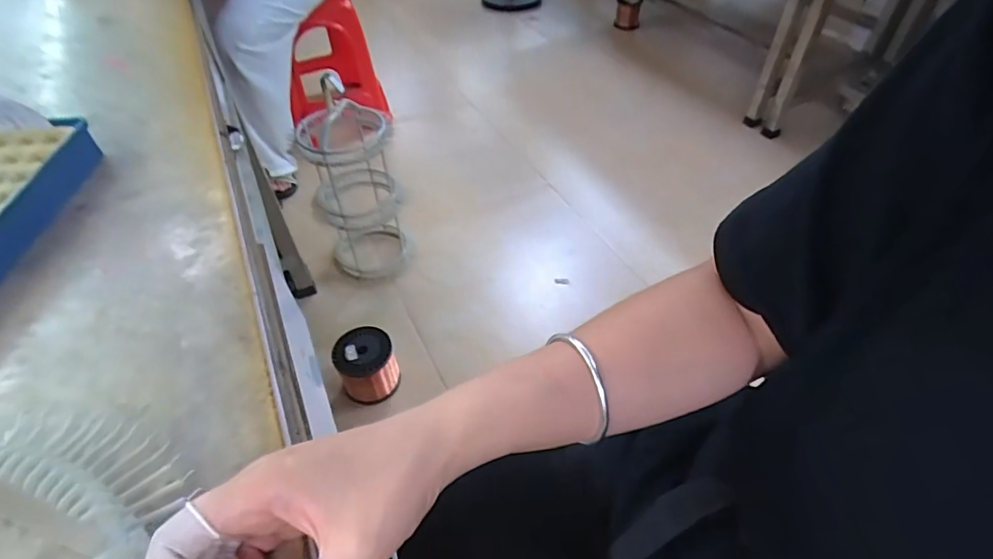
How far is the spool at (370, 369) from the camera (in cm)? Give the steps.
Endpoints: (354, 328), (379, 402)
Actual span ≈ 17.8 cm
Apparent span = √((379 - 354)² + (402 - 328)²) = 78 px
Focal length ≈ 510 px
Depth = focal length × actual span / apparent span = 510 × 17.8 / 78 = 116.4 cm
